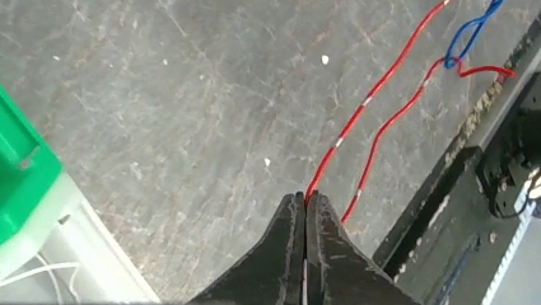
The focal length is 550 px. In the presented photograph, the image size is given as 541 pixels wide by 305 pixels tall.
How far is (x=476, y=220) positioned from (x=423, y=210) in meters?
0.086

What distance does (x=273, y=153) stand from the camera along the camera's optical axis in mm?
381

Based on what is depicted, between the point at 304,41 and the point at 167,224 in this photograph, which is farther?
the point at 304,41

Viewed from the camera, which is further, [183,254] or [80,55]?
[183,254]

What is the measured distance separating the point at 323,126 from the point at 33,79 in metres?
0.206

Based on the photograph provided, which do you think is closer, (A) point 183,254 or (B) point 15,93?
(B) point 15,93

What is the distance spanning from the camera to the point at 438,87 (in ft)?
1.689

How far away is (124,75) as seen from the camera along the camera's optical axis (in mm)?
316

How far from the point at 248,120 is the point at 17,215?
18.5cm

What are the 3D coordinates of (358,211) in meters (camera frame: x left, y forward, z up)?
(-0.070, 0.433, -0.047)

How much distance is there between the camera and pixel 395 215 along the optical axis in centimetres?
46.2

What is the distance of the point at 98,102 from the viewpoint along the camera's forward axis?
306 millimetres

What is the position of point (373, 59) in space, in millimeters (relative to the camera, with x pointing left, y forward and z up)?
(-87, 455, 79)

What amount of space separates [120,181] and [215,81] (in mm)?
89

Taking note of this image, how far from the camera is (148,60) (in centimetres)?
32.6

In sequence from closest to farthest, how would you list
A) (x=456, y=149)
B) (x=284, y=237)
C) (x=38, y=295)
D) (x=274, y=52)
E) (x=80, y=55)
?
(x=284, y=237) → (x=38, y=295) → (x=80, y=55) → (x=274, y=52) → (x=456, y=149)

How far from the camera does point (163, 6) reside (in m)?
0.334

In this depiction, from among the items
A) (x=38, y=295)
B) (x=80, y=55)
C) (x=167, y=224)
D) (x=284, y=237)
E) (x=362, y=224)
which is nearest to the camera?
(x=284, y=237)

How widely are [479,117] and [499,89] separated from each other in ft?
0.189

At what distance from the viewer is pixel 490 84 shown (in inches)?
22.99

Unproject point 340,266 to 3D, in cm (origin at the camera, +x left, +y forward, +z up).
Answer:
(-1.2, 9.3, -1.9)

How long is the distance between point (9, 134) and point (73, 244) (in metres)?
0.055

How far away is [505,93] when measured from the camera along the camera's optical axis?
600 millimetres
